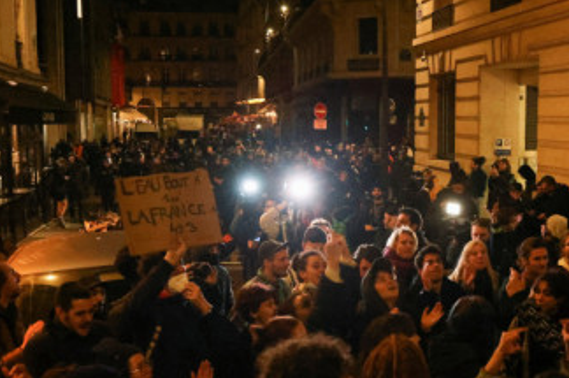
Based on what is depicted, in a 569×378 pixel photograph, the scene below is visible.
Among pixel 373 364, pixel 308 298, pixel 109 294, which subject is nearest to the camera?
pixel 373 364

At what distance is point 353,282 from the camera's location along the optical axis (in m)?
6.08

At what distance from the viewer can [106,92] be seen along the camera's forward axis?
5890cm

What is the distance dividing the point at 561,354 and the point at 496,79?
46.8 feet

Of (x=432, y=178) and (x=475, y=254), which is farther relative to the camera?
(x=432, y=178)

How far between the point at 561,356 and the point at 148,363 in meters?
2.35

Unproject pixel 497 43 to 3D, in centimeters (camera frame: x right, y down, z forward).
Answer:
(456, -310, 1698)

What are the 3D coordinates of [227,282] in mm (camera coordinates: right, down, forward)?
(-448, 750, 6486)

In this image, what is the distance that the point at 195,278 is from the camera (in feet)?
19.1

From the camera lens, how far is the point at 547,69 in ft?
48.0

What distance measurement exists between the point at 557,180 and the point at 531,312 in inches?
403

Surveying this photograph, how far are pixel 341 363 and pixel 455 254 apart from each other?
5118 mm

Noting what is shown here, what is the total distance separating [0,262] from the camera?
18.0 ft

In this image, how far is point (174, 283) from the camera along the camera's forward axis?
193 inches

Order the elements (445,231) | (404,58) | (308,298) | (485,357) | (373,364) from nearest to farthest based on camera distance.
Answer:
(373,364)
(485,357)
(308,298)
(445,231)
(404,58)

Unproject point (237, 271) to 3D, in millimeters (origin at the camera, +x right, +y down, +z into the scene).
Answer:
(-798, 1459, 14215)

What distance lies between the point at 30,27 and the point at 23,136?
346 cm

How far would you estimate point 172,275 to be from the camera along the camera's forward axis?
197 inches

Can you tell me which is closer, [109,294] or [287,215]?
[109,294]

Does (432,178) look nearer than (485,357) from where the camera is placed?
No

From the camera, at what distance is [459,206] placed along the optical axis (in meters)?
10.9

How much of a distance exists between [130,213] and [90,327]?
80 centimetres

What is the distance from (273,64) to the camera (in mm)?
72165
